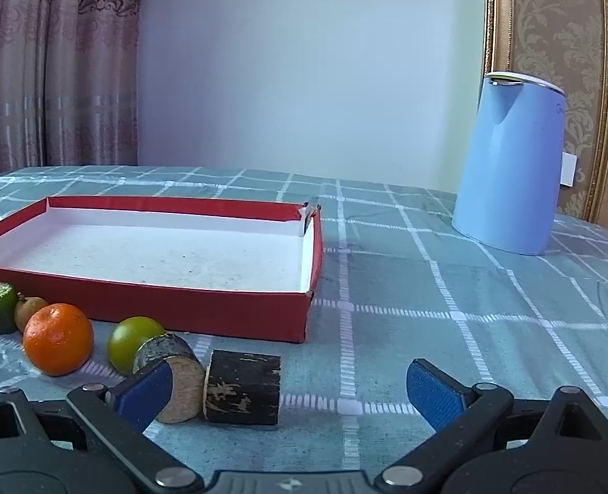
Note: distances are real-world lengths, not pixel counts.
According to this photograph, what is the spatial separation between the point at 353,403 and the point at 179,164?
4.430 feet

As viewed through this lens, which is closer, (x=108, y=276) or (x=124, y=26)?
(x=108, y=276)

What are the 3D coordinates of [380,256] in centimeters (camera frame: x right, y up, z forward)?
(7.8, -0.9, 38.9)

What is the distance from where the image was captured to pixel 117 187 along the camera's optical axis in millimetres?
570

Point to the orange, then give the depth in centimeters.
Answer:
(58,339), 17.4 centimeters

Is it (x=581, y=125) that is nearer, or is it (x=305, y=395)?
(x=305, y=395)

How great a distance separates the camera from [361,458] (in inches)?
6.03

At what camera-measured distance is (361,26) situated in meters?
1.042

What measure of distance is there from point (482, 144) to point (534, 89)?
0.110m

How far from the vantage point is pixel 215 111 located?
50.27 inches

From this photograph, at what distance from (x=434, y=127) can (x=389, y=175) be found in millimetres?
209

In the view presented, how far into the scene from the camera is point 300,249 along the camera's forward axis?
374 millimetres

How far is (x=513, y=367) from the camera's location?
0.223m

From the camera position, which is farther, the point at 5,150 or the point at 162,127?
the point at 162,127

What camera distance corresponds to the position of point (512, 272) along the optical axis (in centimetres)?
38.4

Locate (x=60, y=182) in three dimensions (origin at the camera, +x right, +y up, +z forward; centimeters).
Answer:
(-43.6, 12.4, 59.2)

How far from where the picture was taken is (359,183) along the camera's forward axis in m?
0.719

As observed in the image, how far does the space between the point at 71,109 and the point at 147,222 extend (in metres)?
0.968
